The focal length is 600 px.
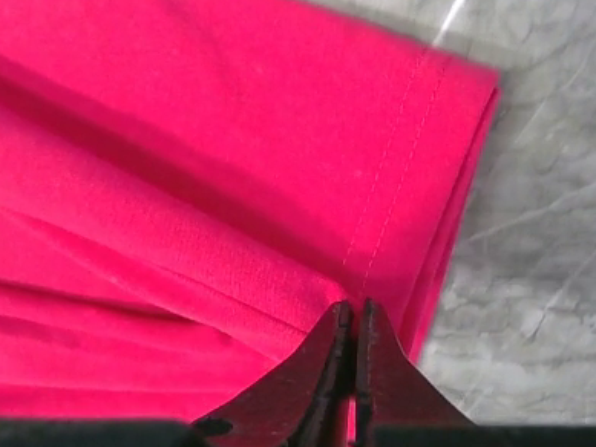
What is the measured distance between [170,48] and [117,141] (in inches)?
1.28

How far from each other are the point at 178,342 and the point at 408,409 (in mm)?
133

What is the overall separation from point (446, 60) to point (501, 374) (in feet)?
0.35

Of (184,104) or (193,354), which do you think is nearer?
(184,104)

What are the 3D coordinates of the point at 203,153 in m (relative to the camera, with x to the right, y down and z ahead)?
(-0.027, -0.020, 0.182)

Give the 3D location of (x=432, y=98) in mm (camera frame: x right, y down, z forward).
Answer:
(37, -34, 163)

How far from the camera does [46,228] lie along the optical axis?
202 mm

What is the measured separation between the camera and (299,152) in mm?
175

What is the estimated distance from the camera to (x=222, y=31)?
171 mm

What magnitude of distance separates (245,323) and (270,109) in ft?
0.21

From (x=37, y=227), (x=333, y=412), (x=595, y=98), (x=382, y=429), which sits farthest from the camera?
(x=37, y=227)

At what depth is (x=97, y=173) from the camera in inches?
7.30

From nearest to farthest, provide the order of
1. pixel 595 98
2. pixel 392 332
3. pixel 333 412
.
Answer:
pixel 333 412 → pixel 392 332 → pixel 595 98

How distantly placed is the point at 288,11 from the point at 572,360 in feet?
0.46

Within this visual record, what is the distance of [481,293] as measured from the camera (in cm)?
18.8

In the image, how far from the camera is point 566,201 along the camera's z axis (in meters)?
0.17

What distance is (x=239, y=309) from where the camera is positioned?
7.38 inches

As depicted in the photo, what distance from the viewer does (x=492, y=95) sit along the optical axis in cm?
16.3

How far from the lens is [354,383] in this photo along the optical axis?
0.11 meters

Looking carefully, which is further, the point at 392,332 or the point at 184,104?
the point at 184,104

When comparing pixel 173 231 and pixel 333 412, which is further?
pixel 173 231

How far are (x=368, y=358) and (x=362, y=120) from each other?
0.08 meters

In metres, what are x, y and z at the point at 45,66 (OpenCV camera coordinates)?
(-0.072, -0.045, 0.186)
